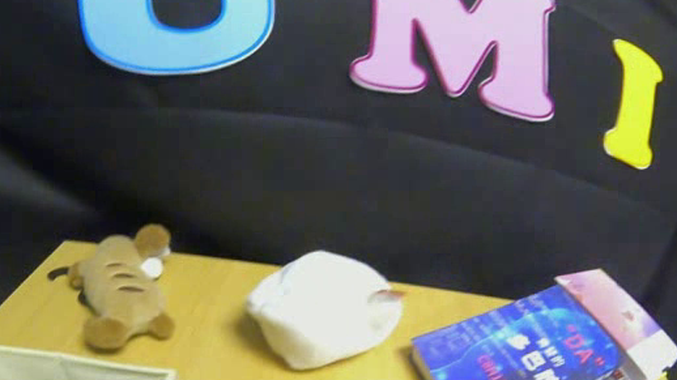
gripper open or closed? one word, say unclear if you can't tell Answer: Unclear
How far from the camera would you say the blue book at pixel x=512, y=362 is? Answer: ~467mm
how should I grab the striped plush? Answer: Close gently around the middle of its body, since it's soft and will squash.
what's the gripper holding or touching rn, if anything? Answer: Nothing visible, gripper's out of frame
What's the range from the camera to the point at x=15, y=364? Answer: ~237mm
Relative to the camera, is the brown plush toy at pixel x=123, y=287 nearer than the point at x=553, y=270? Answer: Yes
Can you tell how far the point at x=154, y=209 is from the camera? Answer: ~720mm
